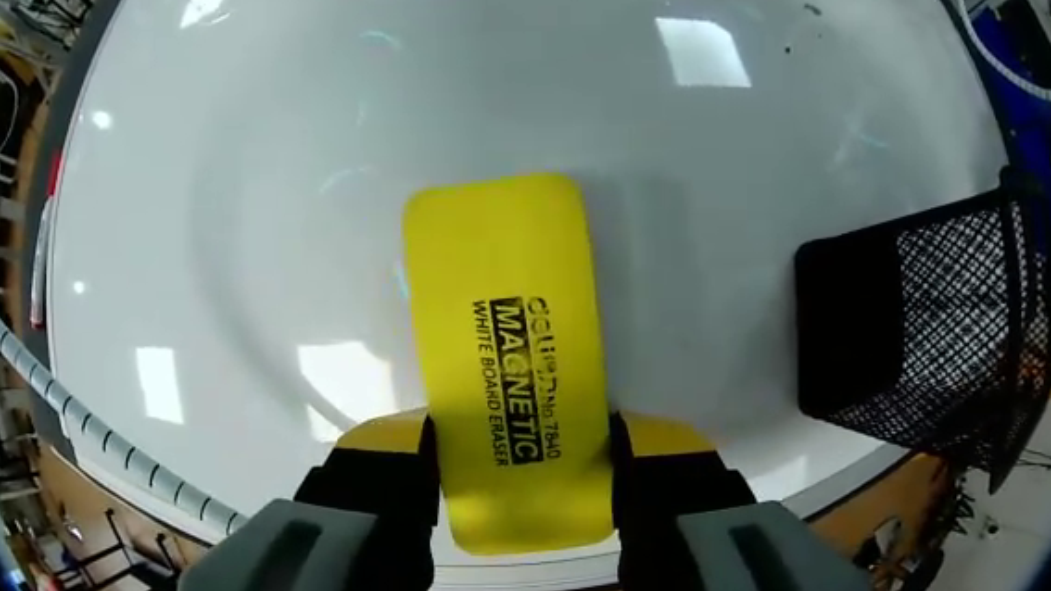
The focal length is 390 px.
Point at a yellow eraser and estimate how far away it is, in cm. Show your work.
Position in the image: (497, 249)
Edges: (423, 376), (601, 355)
Size in the image = sqrt((601 - 423)^2 + (376 - 355)^2) = 179 px
True size: about 4.6 cm
Distance from the camera = focal length * true size / size in the image = 390 * 4.6 / 179 = 10.0 cm
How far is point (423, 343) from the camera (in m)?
0.094
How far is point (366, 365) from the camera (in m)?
0.122
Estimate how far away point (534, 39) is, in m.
0.140
